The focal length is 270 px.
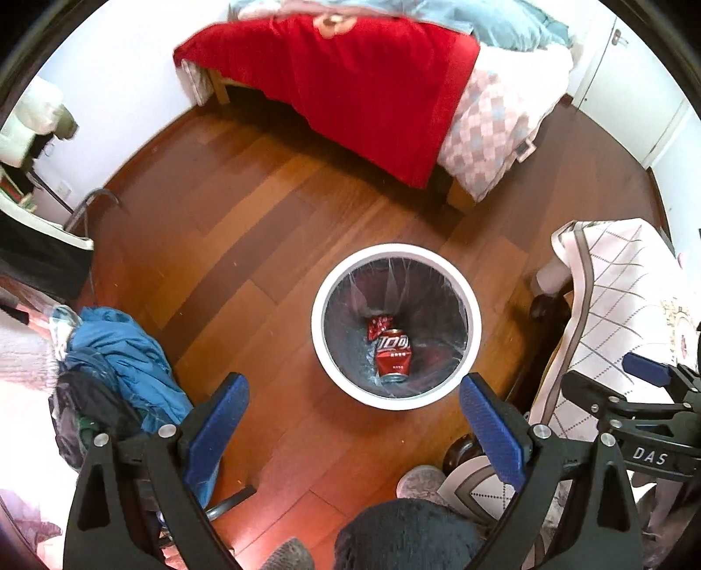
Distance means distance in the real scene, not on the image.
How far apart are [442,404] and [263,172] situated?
34.67 inches

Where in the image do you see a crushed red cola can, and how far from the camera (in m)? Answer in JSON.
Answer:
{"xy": [393, 354], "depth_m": 0.553}

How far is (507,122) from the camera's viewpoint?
37.4 centimetres

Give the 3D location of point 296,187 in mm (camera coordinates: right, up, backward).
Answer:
(-177, 344, -784)

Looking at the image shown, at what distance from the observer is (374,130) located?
0.607 meters

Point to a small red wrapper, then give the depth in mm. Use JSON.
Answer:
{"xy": [380, 325], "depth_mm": 580}

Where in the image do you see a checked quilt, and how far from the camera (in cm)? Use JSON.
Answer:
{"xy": [486, 131], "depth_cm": 41.5}

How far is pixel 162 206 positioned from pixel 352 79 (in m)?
0.803

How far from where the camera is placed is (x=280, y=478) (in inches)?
19.88

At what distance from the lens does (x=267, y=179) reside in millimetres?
804

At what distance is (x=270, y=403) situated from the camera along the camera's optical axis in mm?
569

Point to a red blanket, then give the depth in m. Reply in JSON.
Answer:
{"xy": [350, 79], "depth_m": 0.512}

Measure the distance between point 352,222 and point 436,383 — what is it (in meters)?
0.513

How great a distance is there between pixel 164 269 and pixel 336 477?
770mm

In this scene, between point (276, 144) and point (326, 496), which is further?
point (276, 144)

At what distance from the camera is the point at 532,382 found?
0.502 m

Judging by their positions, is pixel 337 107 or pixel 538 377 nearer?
pixel 538 377

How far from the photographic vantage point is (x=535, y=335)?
0.605 m

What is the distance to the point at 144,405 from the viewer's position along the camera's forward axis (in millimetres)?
386

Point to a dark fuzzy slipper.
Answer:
(407,535)

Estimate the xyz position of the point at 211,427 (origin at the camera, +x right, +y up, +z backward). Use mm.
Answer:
(-48, -44, -75)

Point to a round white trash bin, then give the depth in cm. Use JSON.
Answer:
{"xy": [396, 252], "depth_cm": 40.4}

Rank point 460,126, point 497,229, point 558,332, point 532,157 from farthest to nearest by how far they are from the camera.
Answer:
point 532,157 > point 497,229 > point 558,332 > point 460,126
